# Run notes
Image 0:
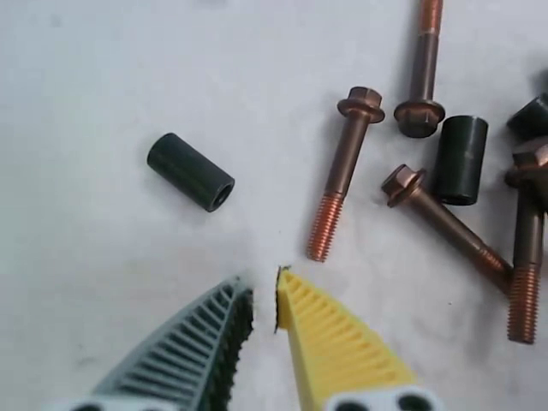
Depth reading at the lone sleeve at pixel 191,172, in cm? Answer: about 16.4 cm
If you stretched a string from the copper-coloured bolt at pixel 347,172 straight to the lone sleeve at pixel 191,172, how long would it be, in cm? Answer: about 6.8 cm
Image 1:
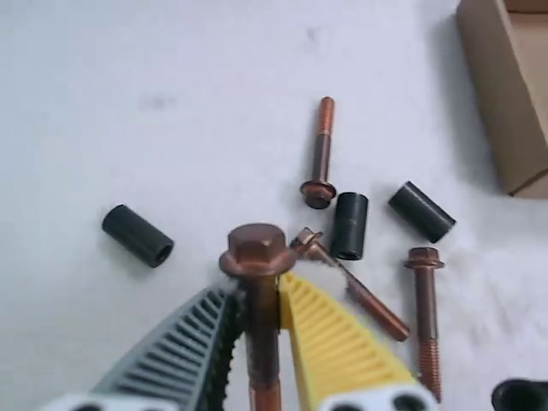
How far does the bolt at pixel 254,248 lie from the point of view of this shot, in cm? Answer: about 10.8 cm
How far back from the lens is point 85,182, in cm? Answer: about 23.0 cm
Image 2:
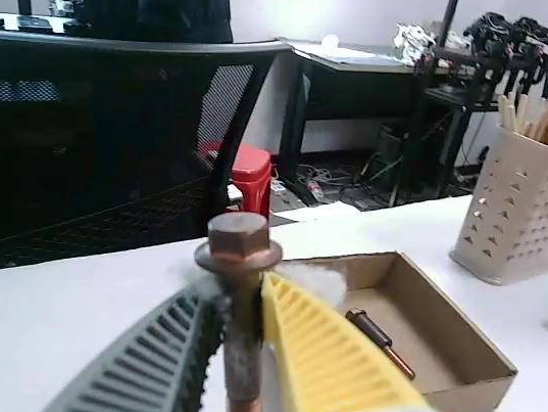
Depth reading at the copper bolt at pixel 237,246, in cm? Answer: about 11.8 cm
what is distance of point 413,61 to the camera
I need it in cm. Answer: about 229.2 cm
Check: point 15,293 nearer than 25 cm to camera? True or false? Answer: false
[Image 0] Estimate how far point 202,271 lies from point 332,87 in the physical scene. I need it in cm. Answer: about 10.5 cm
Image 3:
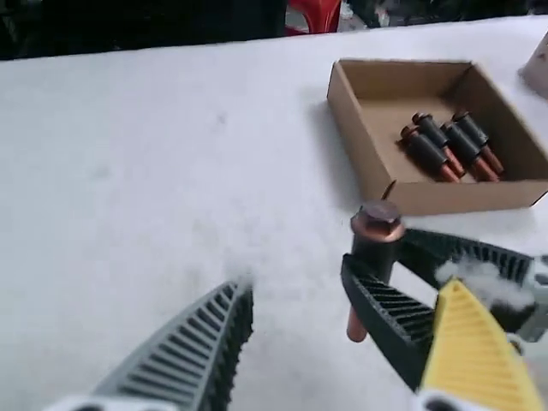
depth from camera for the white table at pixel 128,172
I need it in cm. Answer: about 31.8 cm
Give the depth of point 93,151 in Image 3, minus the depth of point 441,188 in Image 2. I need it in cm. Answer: -199.1 cm
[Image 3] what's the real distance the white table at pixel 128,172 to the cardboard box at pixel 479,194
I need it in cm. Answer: about 28.2 cm
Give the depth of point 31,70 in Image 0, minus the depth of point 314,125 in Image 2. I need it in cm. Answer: -245.2 cm
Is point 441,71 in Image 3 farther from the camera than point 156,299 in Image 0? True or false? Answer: true
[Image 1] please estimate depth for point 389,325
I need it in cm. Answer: about 20.2 cm
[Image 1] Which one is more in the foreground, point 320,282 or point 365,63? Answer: point 320,282
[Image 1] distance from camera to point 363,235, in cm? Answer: about 21.3 cm
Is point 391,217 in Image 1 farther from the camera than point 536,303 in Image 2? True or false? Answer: false
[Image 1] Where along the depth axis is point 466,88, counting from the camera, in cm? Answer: about 27.4 cm
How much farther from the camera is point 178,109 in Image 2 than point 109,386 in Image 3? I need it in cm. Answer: 65.0 cm
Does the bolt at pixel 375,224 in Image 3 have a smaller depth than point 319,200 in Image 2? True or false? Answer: true
